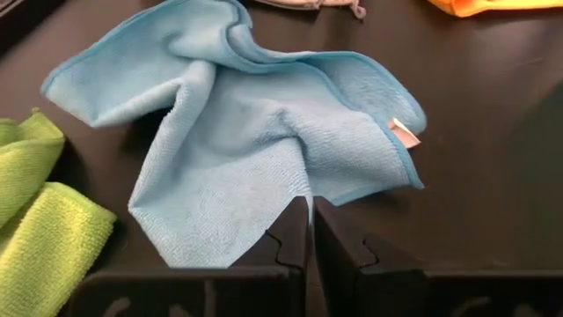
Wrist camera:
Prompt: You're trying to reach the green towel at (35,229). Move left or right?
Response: left

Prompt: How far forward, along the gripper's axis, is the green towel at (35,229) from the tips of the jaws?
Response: about 34 millimetres

